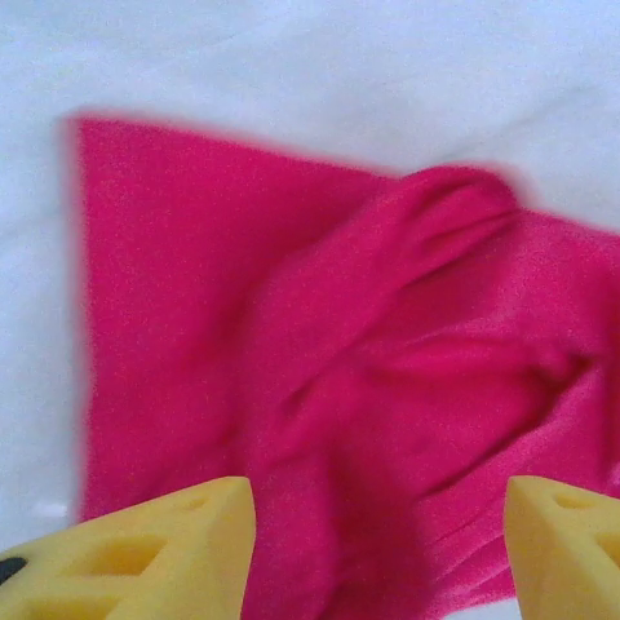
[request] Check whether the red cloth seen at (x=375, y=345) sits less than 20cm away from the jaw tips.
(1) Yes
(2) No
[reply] 1
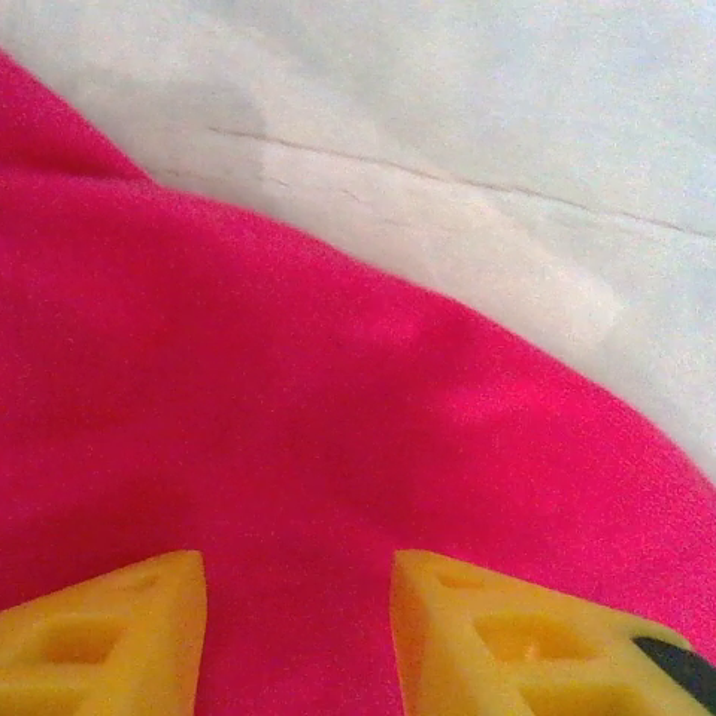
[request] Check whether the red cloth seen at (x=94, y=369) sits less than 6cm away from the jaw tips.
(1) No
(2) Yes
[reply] 2
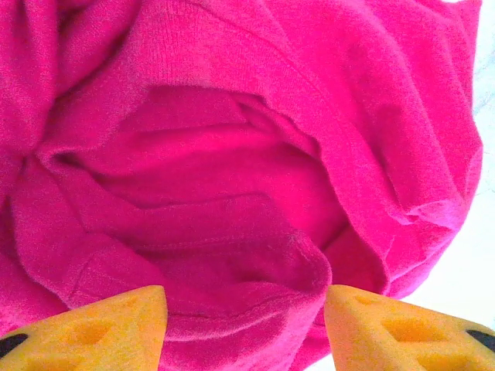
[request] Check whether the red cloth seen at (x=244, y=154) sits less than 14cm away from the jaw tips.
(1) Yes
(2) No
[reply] 1
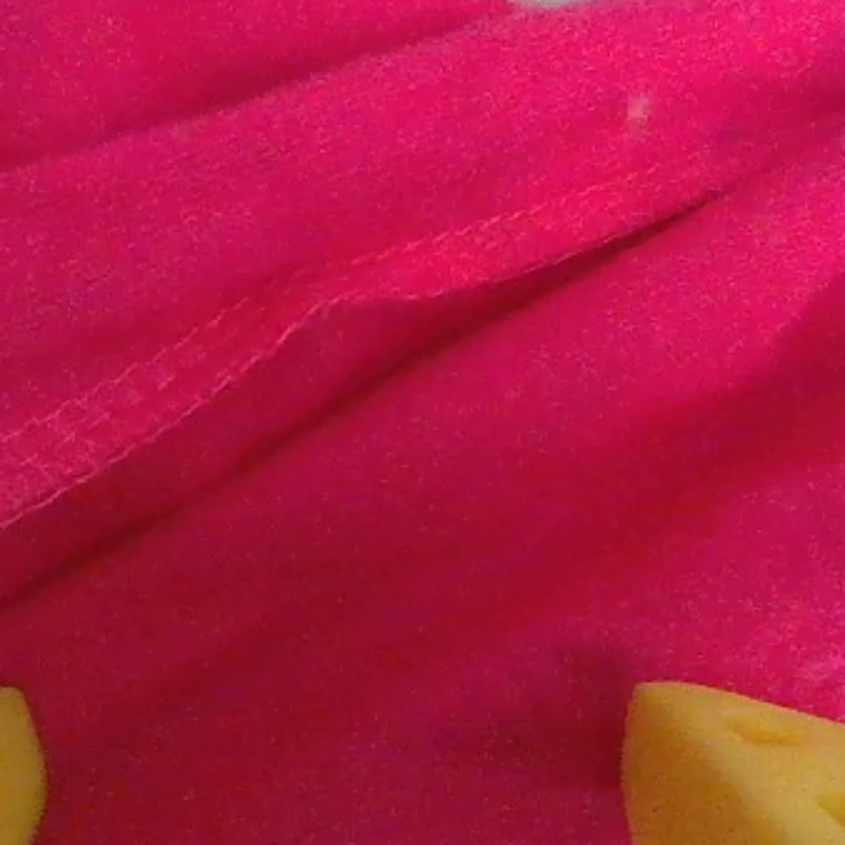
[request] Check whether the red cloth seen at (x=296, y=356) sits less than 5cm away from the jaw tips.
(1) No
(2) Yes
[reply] 2
